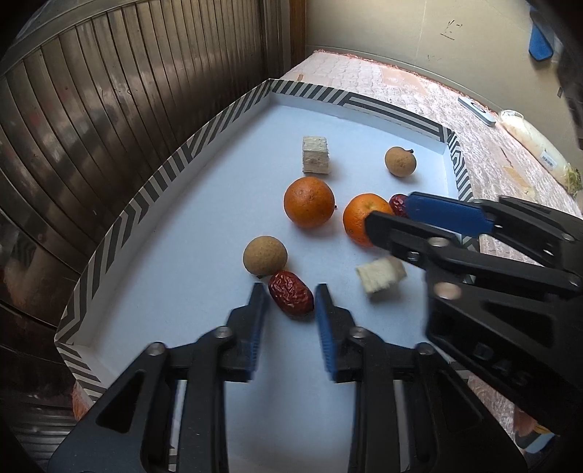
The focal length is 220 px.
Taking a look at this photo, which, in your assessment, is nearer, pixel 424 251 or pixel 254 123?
pixel 424 251

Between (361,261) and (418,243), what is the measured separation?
0.193 ft

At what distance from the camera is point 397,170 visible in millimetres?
165

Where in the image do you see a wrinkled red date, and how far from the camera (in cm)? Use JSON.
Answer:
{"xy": [291, 300], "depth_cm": 11.3}

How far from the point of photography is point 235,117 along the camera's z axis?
0.20 meters

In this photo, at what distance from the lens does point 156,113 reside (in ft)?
0.77

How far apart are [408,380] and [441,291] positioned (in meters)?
0.04

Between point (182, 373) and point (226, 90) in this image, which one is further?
point (226, 90)

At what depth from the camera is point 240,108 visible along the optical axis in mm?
195

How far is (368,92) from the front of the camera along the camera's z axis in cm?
28.2

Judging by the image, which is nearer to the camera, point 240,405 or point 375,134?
point 240,405

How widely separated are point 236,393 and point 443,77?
35.97 inches

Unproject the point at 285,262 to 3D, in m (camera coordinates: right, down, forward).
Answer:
(-0.001, 0.014, 0.129)

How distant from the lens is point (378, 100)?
192mm

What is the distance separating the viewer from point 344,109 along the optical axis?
0.22 metres

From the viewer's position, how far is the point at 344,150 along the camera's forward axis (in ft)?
0.64

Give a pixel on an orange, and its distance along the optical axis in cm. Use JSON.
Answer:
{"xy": [359, 218], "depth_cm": 12.7}

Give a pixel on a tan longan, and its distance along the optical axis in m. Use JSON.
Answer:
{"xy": [265, 254], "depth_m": 0.120}

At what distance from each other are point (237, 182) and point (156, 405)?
0.16 m

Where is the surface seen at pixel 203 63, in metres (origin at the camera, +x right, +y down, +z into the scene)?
(-0.142, -0.295, 0.274)
